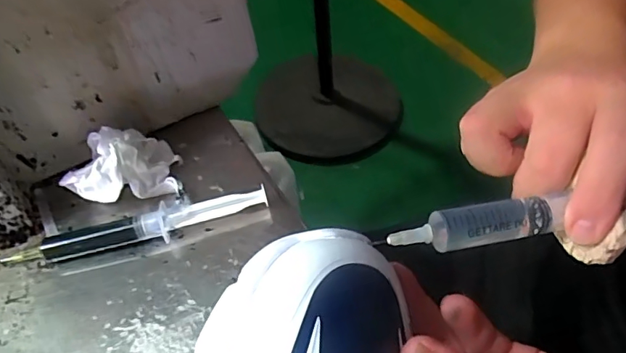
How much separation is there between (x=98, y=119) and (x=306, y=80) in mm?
978

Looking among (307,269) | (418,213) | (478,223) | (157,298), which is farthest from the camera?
(418,213)

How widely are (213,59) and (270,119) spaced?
877mm

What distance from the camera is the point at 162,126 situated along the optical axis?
0.410 meters

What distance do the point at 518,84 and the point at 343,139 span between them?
104.5 centimetres

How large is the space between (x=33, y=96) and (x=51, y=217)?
8.3 cm

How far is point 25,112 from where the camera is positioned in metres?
0.342

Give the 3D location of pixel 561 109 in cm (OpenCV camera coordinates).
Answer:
(11.1, -3.0, 21.5)

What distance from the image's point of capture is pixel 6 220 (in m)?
0.341

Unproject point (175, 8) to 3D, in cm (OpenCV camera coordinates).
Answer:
(-9.1, -11.3, 34.9)

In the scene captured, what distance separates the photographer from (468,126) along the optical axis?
22.5 cm

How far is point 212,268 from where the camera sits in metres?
0.334

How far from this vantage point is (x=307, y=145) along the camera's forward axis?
1266 millimetres

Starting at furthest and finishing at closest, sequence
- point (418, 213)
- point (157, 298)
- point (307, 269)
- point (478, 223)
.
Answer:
point (418, 213)
point (157, 298)
point (478, 223)
point (307, 269)

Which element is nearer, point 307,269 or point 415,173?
point 307,269

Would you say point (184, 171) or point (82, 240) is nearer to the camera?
point (82, 240)

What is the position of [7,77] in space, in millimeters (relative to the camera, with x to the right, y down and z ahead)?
(-184, -60, 321)

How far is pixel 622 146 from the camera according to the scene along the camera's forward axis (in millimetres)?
185

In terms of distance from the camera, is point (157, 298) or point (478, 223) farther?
point (157, 298)

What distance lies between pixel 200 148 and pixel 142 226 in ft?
0.280

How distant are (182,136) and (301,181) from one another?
83.3 centimetres

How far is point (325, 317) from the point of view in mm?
163

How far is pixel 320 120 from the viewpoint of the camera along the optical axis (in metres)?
1.295
